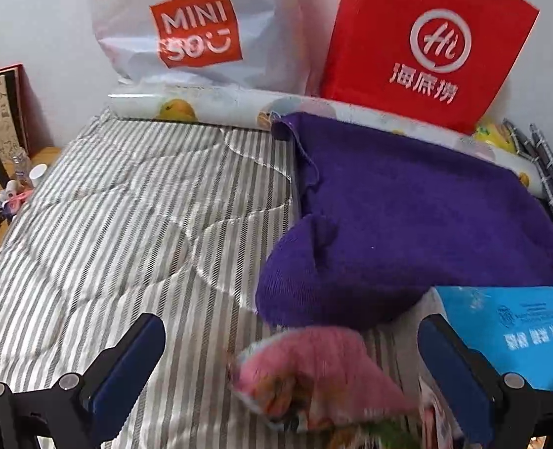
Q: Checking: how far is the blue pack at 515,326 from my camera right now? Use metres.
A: 0.13m
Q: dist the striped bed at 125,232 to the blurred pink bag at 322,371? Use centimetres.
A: 17cm
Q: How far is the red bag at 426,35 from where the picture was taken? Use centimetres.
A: 28cm
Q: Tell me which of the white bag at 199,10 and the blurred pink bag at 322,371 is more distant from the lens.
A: the white bag
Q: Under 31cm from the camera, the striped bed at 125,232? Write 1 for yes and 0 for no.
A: 1
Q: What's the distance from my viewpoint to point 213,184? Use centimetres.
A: 26cm
